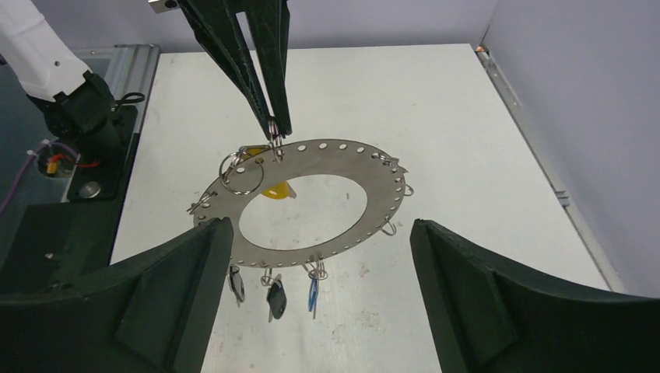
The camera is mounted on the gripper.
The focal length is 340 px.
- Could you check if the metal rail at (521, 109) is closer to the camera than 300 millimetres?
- no
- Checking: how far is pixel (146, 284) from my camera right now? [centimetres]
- about 8.2 centimetres
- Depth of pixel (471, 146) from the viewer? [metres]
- about 0.621 metres
